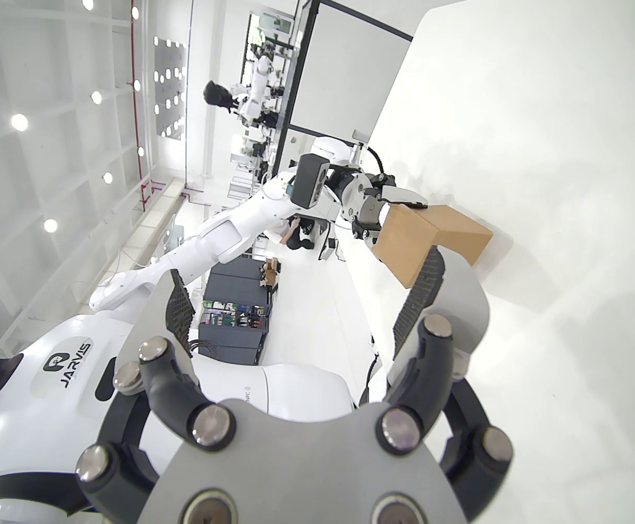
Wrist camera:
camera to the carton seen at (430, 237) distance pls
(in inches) 10.3 inches
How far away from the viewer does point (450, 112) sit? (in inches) 16.3 inches
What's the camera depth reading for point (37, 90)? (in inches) 120.4 inches
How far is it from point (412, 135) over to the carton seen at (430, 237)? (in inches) 13.7 inches
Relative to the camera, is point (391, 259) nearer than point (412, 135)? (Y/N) Y
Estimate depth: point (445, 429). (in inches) 13.0 inches
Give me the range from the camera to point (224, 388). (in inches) 17.9 inches
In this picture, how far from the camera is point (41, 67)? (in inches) 118.3 inches
